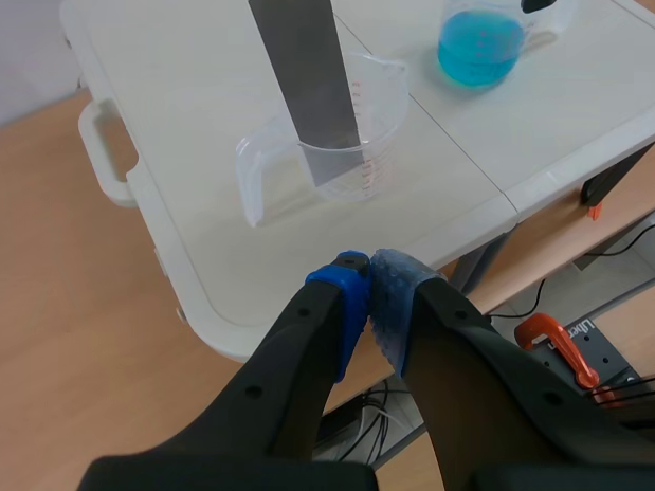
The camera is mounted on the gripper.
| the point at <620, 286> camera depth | 1.206 m |
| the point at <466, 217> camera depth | 0.340 m |
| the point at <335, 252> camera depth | 0.337 m |
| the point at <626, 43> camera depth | 0.408 m |
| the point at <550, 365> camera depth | 0.464 m |
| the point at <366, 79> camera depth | 0.319 m |
